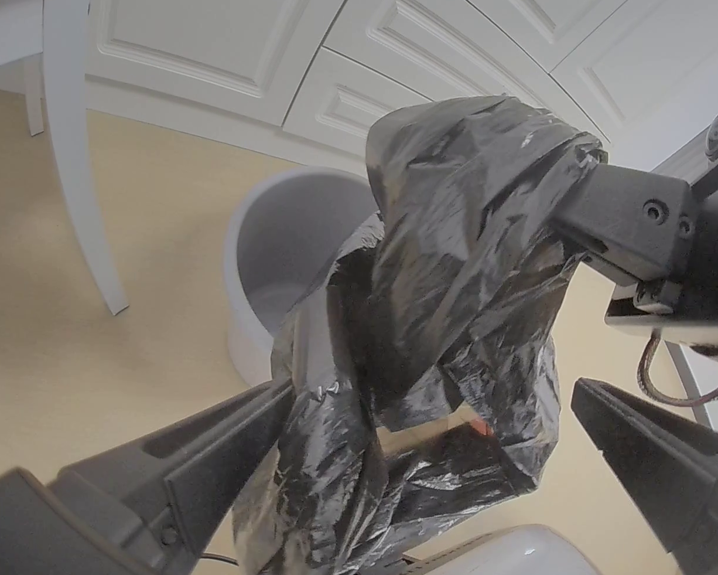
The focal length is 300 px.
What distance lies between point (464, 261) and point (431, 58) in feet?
1.68

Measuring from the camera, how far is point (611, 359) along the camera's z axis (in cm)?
91.3

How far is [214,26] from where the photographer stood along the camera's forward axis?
34.0 centimetres

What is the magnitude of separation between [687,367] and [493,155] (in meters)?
2.43

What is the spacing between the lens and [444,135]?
8.2cm

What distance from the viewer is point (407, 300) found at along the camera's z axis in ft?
0.29

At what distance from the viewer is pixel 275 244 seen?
0.37 metres

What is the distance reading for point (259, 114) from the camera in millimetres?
497

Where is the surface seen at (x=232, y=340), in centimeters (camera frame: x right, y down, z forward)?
(-16.3, 7.0, 39.3)

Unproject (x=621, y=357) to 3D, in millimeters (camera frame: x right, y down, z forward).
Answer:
(1054, 343, 962)

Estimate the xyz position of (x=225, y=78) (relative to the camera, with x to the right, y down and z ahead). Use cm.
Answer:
(-24.1, -32.7, 42.4)

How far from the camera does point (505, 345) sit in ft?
0.32

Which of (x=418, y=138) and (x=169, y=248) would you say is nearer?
(x=418, y=138)

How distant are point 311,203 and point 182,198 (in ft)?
0.92

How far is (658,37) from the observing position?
0.29 meters

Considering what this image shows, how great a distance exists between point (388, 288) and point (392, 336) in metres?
0.02

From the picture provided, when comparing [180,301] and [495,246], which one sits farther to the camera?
[180,301]

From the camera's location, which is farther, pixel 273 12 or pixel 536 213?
pixel 273 12

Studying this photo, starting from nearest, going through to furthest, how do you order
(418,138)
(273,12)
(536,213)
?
(536,213) < (418,138) < (273,12)

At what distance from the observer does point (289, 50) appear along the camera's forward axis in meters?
0.39

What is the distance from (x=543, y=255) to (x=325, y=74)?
508mm

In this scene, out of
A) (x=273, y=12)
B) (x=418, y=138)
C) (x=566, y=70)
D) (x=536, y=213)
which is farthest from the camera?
(x=566, y=70)

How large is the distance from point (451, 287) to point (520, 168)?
0.121 feet
